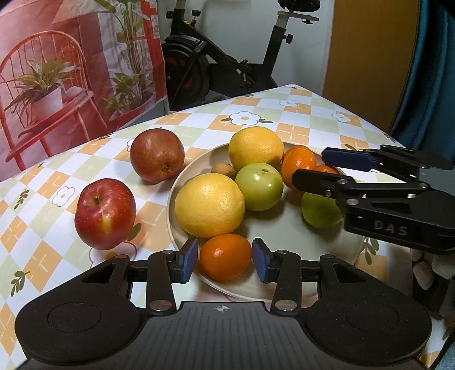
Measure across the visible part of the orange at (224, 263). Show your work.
Physical span ≈ 3.3 cm
Edges: (224, 234), (224, 280)
Span in pixels = 280 − 234 = 46 px
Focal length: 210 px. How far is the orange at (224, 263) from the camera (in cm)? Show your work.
Depth = focal length × physical span / span in pixels = 210 × 3.3 / 46 = 15.1 cm
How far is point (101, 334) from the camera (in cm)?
4.3
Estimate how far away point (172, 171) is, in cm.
23.9
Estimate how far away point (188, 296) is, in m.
0.16
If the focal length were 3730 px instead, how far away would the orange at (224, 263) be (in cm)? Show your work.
Depth = focal length × physical span / span in pixels = 3730 × 3.3 / 46 = 267.6 cm
